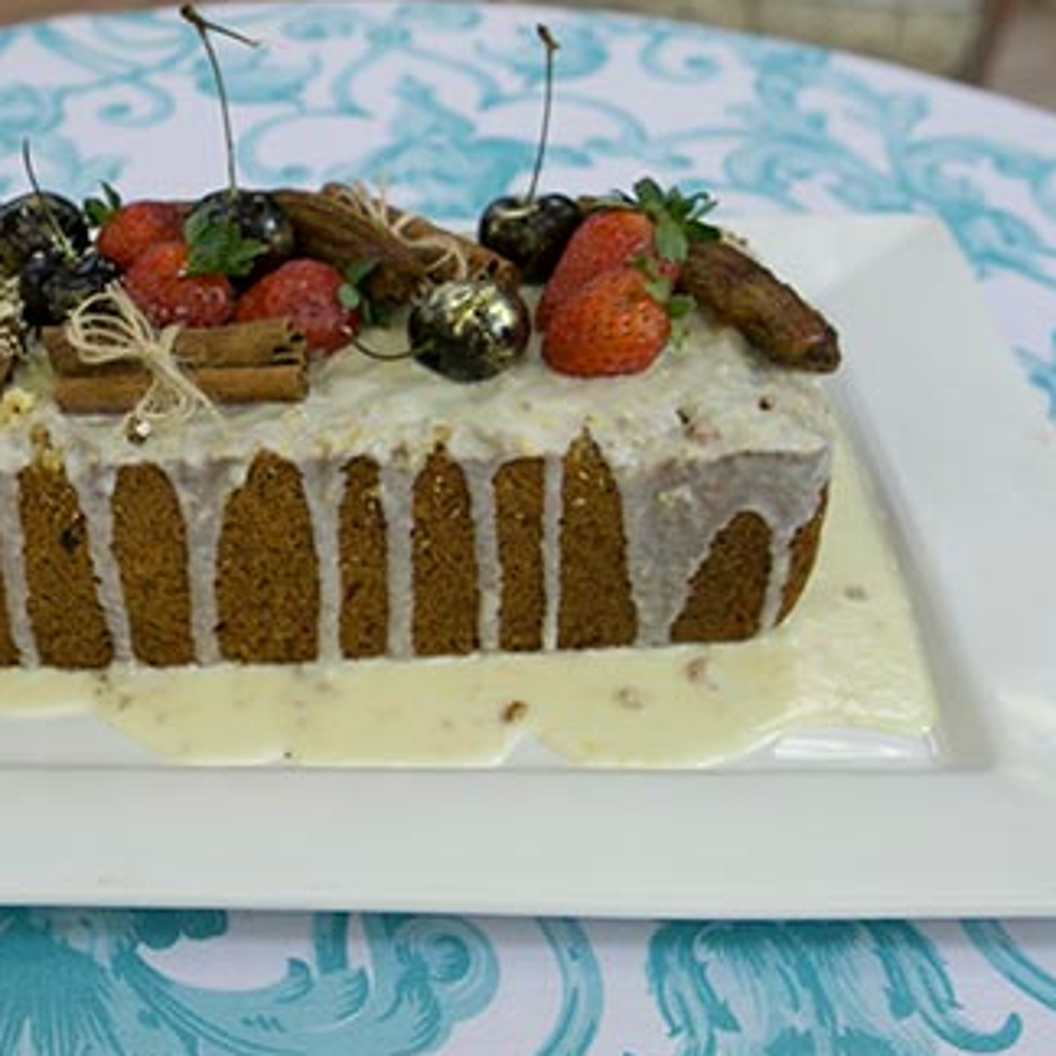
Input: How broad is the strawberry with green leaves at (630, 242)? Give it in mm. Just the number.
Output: 34
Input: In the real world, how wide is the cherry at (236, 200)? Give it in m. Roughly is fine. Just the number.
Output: 0.02
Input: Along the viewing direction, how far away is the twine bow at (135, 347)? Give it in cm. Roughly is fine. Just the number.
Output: 69
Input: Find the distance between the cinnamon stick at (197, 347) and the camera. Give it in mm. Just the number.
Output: 698
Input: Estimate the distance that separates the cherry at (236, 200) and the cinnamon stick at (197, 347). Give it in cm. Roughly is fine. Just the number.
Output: 6
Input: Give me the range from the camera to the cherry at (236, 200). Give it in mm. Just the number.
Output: 736
